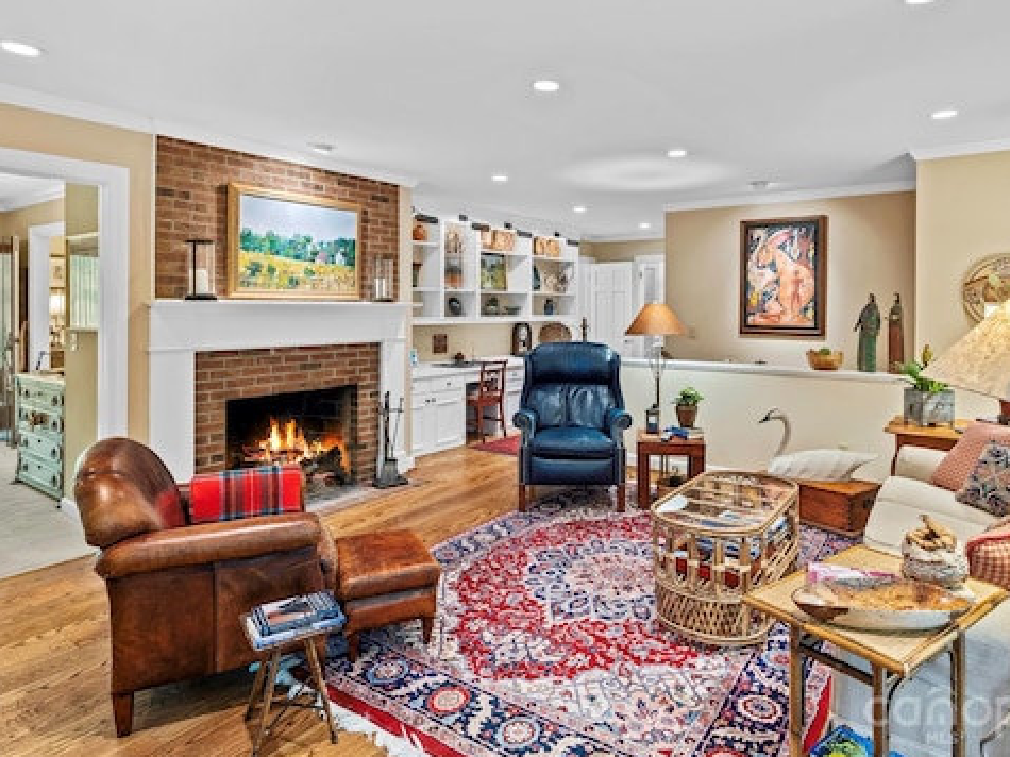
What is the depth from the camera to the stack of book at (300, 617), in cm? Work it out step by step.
Edge pixels: (244, 631), (341, 608)
Physical span across the view ≈ 31.3 cm
Apparent span = √((341 - 244)² + (631 - 608)²) = 100 px
Focal length ≈ 630 px
Distance from the camera = focal length · physical span / apparent span = 630 · 31.3 / 100 = 197.2 cm
